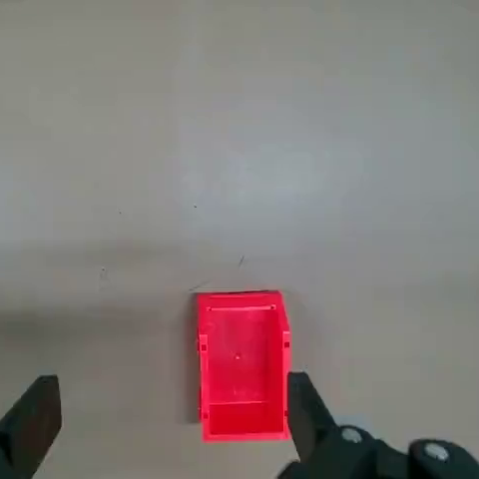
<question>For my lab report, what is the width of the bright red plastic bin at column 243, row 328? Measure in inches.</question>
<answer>about 4.3 inches</answer>
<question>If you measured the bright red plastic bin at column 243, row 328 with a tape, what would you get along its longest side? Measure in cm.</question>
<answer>about 18.5 centimetres</answer>
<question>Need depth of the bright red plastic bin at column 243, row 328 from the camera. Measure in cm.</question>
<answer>about 53.6 centimetres</answer>
